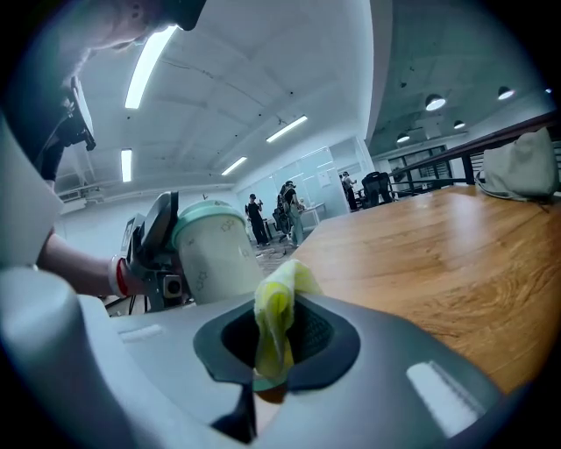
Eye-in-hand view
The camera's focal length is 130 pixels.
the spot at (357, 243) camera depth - 0.372 m
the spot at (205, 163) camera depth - 4.378 m
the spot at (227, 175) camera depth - 5.171 m
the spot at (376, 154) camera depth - 4.604 m
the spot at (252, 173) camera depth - 4.937 m
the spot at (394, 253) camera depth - 0.241 m
